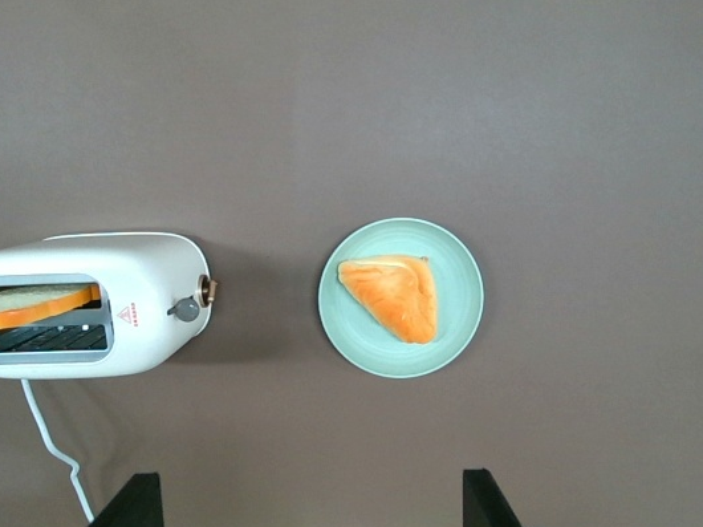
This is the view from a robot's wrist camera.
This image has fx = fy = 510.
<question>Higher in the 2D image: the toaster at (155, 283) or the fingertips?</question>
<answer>In the 2D image, the toaster at (155, 283) appears higher than the fingertips.</answer>
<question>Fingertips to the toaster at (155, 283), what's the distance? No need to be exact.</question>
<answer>I'd put it at 38 cm.</answer>
